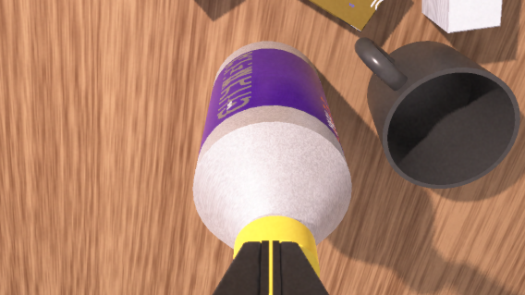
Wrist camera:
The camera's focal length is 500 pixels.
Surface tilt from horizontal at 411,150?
Approximately 87°
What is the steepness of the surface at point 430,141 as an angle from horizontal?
Approximately 86°
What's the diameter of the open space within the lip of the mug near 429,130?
Approximately 66 mm
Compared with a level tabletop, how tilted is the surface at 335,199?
Approximately 57°
